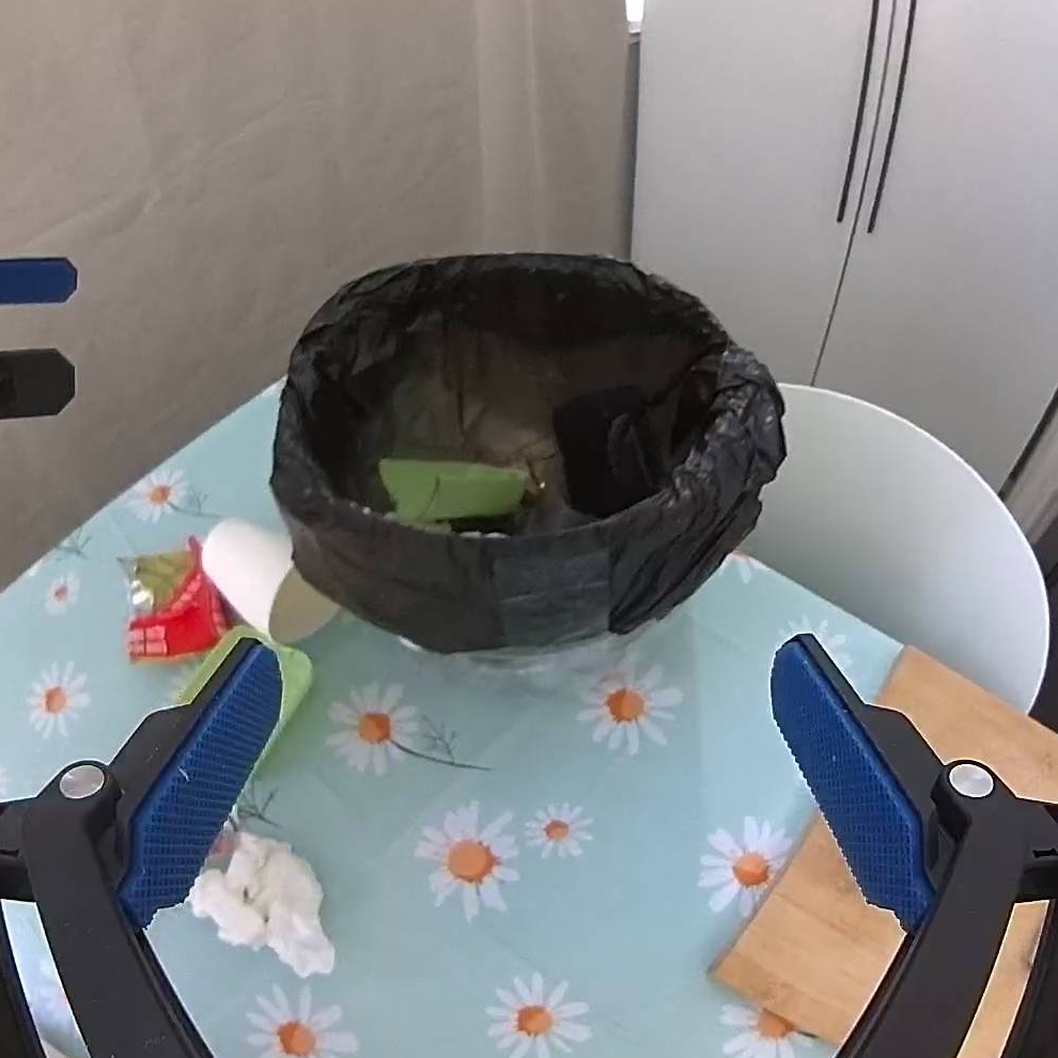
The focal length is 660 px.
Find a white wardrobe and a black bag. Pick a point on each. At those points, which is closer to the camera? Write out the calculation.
White wardrobe: pixel (914, 3), depth ≈ 72.9 cm
Black bag: pixel (581, 370), depth ≈ 45.8 cm
Compare the depths: 45.8 < 72.9
Closer to the camera: black bag
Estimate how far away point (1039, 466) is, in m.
0.99
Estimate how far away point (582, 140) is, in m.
1.16
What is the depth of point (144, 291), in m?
0.66
